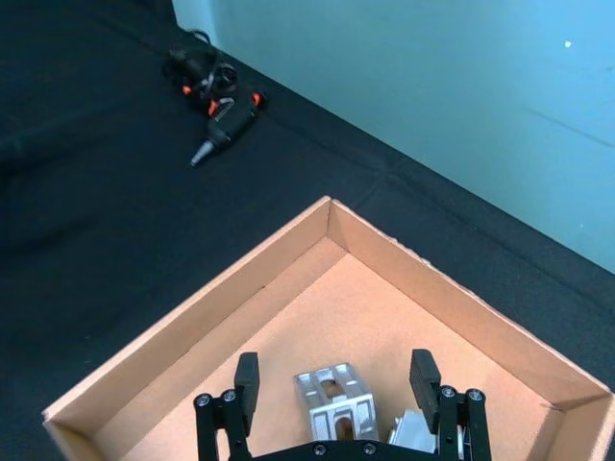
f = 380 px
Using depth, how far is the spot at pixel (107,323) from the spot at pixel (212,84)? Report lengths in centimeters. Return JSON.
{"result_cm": 22.9}
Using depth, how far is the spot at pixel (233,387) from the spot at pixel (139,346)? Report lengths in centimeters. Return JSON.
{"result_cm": 6.0}
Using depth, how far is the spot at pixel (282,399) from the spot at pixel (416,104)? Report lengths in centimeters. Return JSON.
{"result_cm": 56.8}
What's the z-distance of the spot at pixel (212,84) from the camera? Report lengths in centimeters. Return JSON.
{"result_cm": 35.1}
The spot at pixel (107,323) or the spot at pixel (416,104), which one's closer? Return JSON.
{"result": "spot at pixel (107,323)"}
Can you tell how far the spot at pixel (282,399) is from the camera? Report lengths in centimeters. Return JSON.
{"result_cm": 21.8}
